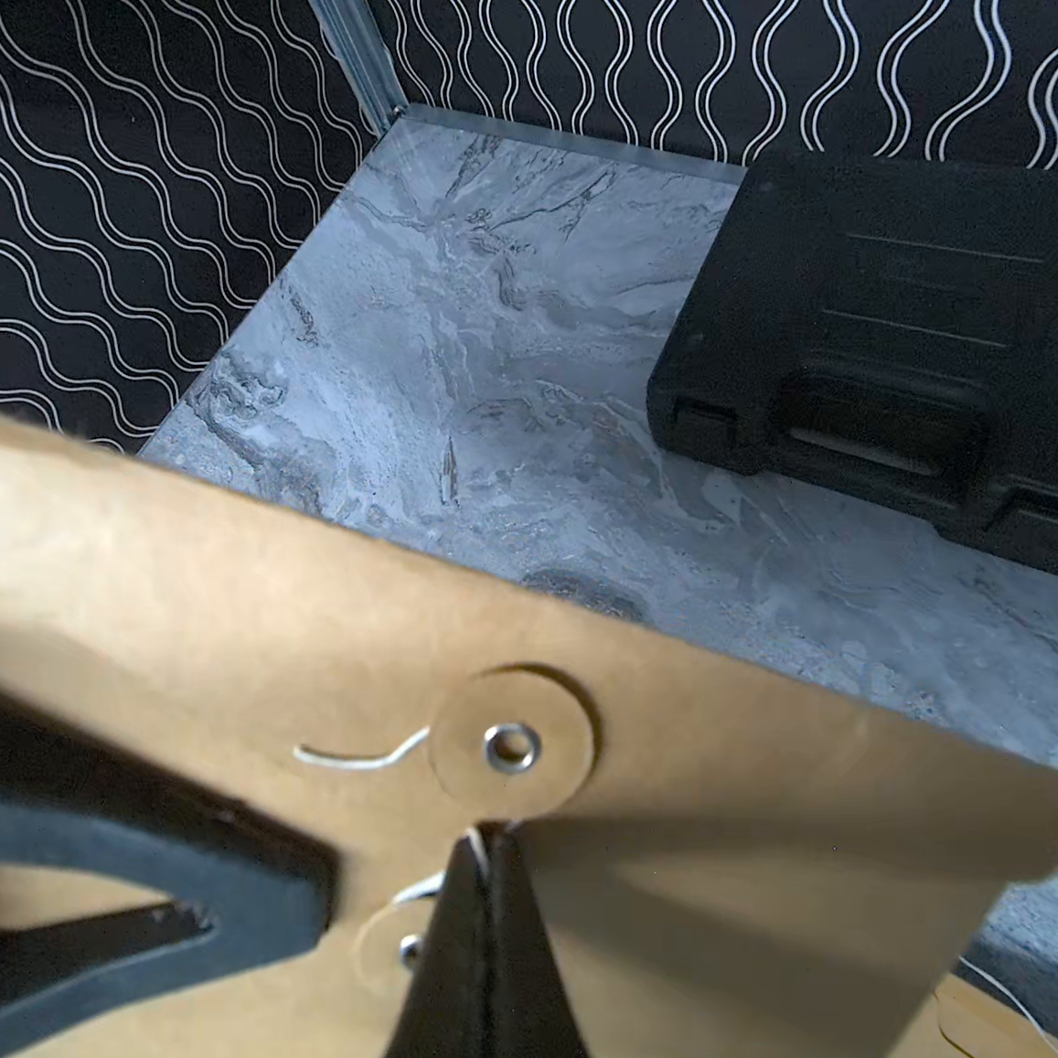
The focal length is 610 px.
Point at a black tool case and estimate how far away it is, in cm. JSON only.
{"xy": [950, 349], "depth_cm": 30.8}
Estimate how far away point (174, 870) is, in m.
0.09
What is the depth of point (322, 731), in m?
0.09
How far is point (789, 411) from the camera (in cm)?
34.0
